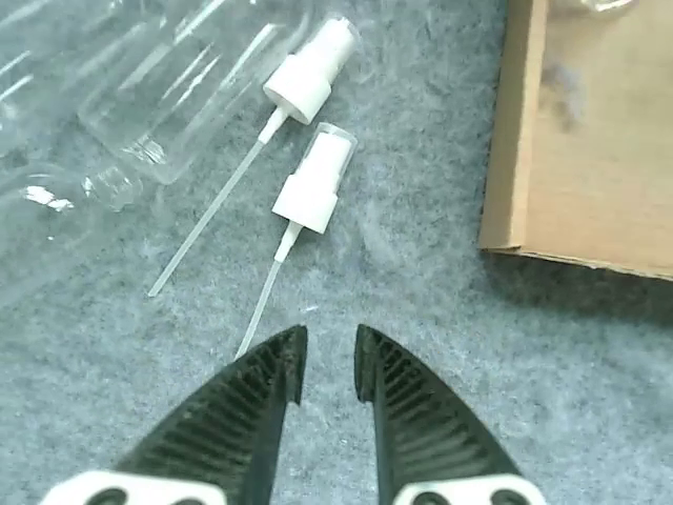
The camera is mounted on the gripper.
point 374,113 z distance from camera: 20.1 cm
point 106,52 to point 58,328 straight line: 12.1 cm
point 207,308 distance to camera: 20.5 cm
